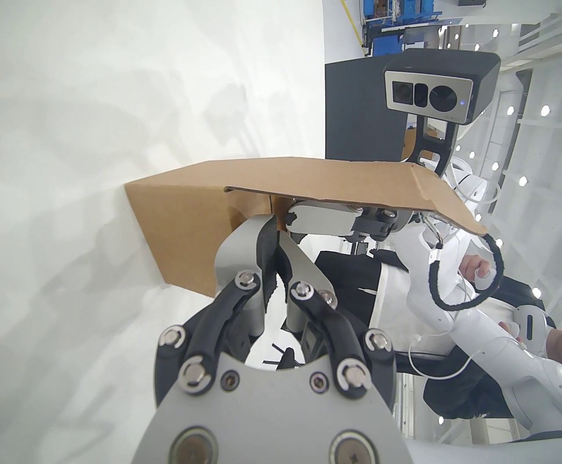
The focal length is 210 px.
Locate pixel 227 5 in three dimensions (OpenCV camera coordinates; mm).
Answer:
(-44, -214, 180)

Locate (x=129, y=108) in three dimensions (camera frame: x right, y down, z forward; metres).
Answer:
(-0.090, -0.078, 0.125)

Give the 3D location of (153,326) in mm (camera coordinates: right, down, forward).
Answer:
(-94, 71, 159)

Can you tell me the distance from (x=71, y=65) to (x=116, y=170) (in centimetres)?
5.6

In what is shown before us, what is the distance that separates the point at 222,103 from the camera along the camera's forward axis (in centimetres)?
19.6

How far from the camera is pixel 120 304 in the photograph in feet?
0.442

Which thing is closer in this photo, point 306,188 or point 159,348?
point 159,348

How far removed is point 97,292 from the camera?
12.1cm

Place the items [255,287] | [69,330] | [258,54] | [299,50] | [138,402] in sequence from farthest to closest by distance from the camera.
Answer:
[299,50]
[258,54]
[138,402]
[69,330]
[255,287]

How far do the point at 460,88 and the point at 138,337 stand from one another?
0.267m

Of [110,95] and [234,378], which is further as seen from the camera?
[110,95]

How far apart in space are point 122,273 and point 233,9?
0.255m

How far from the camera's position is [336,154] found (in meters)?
1.051

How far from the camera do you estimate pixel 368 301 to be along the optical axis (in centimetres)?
71.0

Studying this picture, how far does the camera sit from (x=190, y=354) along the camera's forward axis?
63 millimetres

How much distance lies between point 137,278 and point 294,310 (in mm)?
120

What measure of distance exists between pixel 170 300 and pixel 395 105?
23.8 centimetres

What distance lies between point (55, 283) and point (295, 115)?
362mm

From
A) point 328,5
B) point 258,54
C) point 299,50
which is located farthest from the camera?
point 328,5

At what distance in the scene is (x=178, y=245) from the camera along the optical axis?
0.445 ft

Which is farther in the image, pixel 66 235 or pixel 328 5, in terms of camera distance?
pixel 328 5

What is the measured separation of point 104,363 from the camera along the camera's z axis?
0.418 feet

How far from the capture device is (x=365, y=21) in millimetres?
4526
